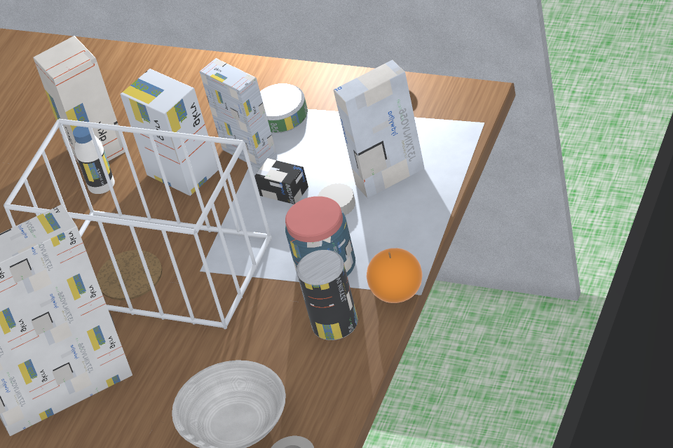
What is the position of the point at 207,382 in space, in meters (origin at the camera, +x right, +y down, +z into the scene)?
(-0.177, 0.218, 2.807)

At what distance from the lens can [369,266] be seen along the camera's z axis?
2864 millimetres

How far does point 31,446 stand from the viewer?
2.817m

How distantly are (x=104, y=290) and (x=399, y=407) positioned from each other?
76.5cm

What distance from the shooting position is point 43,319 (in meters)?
2.739

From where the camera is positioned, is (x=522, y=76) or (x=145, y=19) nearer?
(x=522, y=76)

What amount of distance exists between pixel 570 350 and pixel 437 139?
2.148 feet

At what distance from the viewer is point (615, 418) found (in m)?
2.603

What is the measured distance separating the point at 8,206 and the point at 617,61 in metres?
1.647

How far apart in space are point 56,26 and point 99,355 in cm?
99.3

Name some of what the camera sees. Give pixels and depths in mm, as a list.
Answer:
- can (327, 295): 2790 mm
- box (379, 128): 2979 mm

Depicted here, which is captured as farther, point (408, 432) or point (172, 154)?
point (408, 432)

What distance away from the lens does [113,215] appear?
122.47 inches

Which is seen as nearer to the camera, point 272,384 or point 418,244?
point 272,384

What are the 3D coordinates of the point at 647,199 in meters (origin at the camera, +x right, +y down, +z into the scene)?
(0.407, -0.033, 2.669)

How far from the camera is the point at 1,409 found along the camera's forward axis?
280.0 centimetres

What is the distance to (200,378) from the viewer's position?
2.802 metres

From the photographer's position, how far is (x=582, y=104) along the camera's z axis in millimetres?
4053
